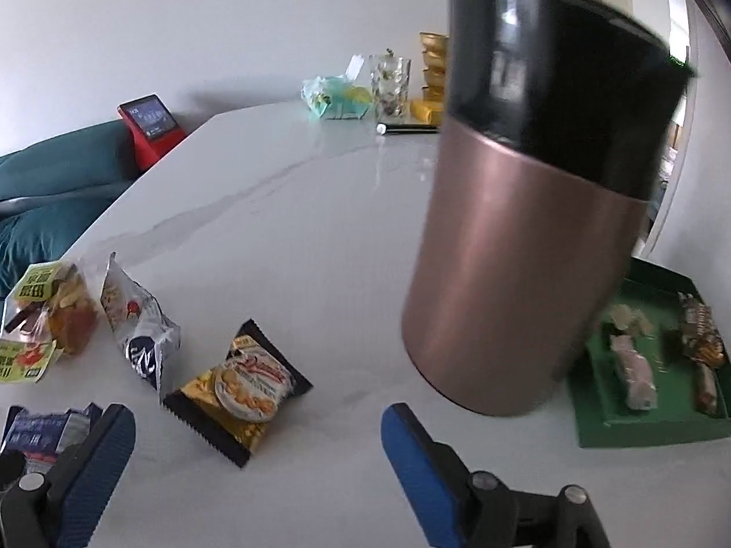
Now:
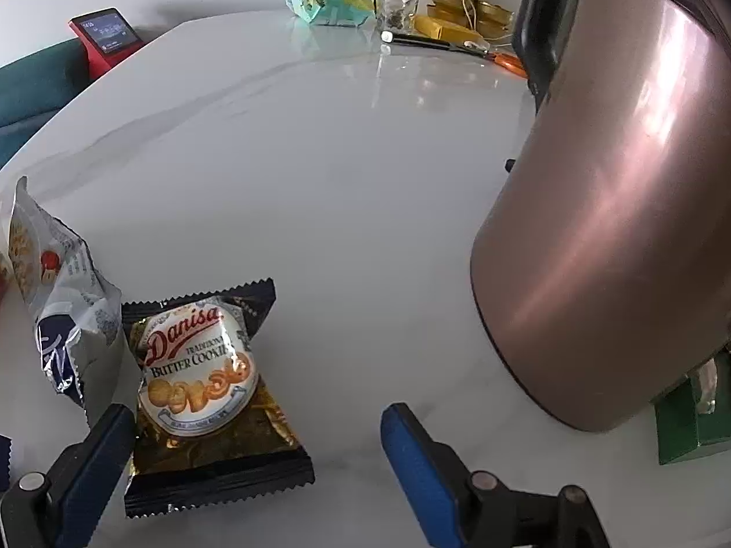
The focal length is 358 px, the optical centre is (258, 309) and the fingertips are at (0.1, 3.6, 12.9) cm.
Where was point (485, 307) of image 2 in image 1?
[409, 346]
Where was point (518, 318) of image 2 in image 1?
[427, 348]
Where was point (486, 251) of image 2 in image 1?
[413, 305]
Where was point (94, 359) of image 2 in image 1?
[168, 356]
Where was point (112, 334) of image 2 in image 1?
[179, 344]
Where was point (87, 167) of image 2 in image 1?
[150, 246]
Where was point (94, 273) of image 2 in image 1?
[163, 316]
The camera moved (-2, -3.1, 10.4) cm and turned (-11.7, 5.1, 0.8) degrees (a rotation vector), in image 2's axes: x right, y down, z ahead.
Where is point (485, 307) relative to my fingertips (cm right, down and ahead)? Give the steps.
Same point in image 1: (409, 346)
Lens distortion: too large to triangulate
Depth ≈ 14.2 cm
Right of the camera ≈ 10.6 cm
Down from the camera ≈ -0.1 cm
From the fingertips = (right, down, depth) - fingertips = (10.6, -0.1, 14.2) - (0.1, 3.6, 12.9) = (10.5, -3.7, 1.3) cm
Is that point where the fingertips would close? no
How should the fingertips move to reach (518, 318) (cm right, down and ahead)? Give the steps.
Same point in image 1: (427, 348)
Lens distortion: too large to triangulate
Depth ≈ 11.9 cm
Right of the camera ≈ 10.7 cm
Down from the camera ≈ 0.4 cm
From the fingertips = (right, down, depth) - fingertips = (10.7, 0.4, 11.9) - (0.1, 3.6, 12.9) = (10.6, -3.2, -1.0) cm
Is that point where the fingertips would close? no
